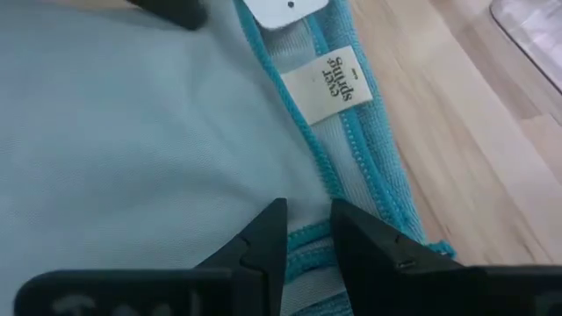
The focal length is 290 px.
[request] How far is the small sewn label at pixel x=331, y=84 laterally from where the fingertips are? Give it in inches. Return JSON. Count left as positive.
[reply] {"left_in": -0.4}
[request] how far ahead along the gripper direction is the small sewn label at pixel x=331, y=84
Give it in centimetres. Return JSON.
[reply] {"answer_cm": 3.2}
